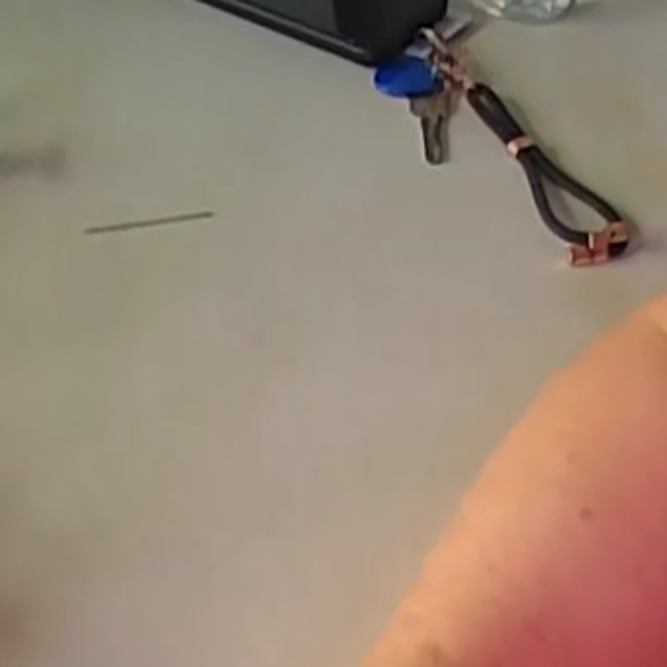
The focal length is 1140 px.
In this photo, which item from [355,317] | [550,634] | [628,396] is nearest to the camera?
[550,634]

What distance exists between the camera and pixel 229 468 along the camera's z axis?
18.09 inches

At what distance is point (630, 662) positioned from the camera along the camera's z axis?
35.5 cm

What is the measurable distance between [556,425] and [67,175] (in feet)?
1.036

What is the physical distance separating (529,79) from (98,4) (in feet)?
0.903

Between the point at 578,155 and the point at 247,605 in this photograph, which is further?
the point at 578,155

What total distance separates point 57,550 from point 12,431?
0.199 feet

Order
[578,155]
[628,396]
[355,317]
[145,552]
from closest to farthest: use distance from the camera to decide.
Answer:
[628,396], [145,552], [355,317], [578,155]

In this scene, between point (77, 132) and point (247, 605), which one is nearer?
point (247, 605)

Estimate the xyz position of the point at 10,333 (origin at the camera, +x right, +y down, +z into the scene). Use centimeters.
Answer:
(-14.2, 0.0, 49.8)

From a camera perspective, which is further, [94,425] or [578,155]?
[578,155]

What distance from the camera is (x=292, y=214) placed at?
561mm

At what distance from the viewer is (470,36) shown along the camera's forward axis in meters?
0.658

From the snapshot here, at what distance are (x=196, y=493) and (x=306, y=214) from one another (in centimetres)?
17.2

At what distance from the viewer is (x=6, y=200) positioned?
563 mm

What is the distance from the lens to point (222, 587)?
0.422 meters

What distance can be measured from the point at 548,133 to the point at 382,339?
0.517 feet

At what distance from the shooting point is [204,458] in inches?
18.22

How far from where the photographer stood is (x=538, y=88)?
612 millimetres

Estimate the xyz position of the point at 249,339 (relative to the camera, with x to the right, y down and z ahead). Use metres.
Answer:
(-0.038, 0.003, 0.516)

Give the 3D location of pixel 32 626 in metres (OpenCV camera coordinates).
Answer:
(-0.110, 0.107, 0.411)

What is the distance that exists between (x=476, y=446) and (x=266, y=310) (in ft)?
0.405

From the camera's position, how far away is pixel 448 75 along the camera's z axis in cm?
62.1
